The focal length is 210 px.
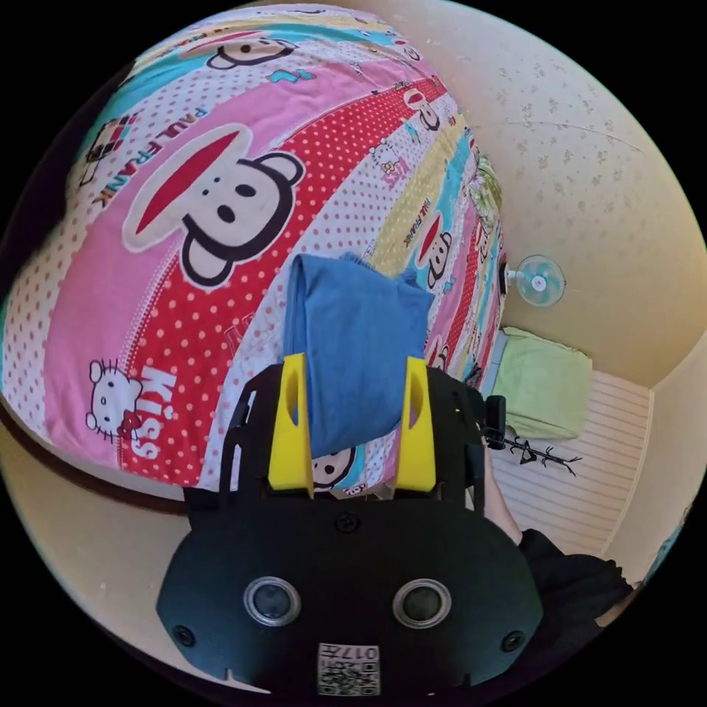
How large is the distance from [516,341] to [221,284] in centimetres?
263.8

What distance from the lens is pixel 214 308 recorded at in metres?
0.192

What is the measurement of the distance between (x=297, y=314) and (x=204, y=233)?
0.154 m

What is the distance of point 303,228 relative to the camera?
0.239 meters

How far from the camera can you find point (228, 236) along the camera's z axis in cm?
18.2

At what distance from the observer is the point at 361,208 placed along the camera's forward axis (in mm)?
296

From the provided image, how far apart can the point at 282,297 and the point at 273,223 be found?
0.319 feet

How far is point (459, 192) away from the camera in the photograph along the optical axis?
0.588 meters

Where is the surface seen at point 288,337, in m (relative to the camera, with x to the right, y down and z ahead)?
(-0.090, -0.030, 0.256)

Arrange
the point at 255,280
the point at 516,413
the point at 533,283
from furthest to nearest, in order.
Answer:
the point at 516,413
the point at 533,283
the point at 255,280

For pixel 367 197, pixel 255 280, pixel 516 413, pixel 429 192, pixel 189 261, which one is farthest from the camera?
pixel 516 413

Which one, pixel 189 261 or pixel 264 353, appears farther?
pixel 264 353

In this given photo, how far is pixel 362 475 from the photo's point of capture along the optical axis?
1.511 ft

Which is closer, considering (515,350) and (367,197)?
(367,197)

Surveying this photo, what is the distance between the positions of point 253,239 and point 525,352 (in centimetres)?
258.9

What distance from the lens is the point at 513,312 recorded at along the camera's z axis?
182.1 cm

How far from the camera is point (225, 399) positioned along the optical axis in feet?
0.712

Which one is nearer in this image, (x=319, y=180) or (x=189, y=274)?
(x=189, y=274)

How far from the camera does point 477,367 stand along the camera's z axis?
1.065m

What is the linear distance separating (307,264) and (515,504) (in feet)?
9.787

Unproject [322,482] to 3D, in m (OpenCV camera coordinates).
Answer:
(-0.070, 0.239, 0.367)

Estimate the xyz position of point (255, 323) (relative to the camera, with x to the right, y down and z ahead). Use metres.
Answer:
(-0.123, -0.045, 0.228)

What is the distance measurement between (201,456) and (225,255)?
243 millimetres
